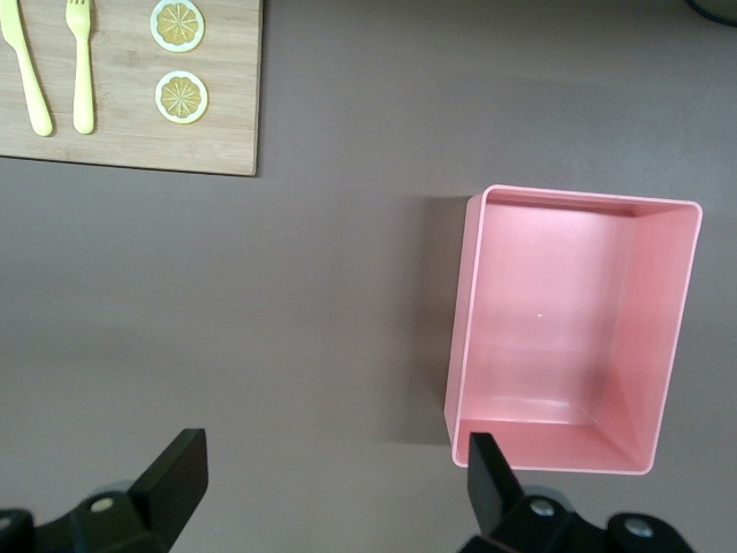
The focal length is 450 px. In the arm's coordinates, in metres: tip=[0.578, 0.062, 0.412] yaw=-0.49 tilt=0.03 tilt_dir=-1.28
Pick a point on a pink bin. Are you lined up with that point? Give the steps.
Pink bin: pixel (465, 324)
Spot straight below the gripper: (352, 280)
Offset right in the image ≈ 0.127 m
Offset up in the image ≈ -0.041 m
Image right, in the arm's axes = (cos(yaw), sin(yaw)) = (cos(-0.49), sin(-0.49)) = (0.882, -0.471)
Image up, in the arm's axes = (-sin(yaw), cos(yaw)) = (0.471, 0.882)
Move = offset right * image right + offset up * image up = 0.127 * (0.882, -0.471) + (-0.041) * (0.471, 0.882) = (0.093, -0.096) m
Goal = tip + move = (0.578, 0.062) + (0.093, -0.096) = (0.671, -0.034) m
Distance to move = sqrt(0.093^2 + (-0.096)^2) = 0.134 m
Lined up (within 0.02 m)? 0.134 >= 0.02, so no
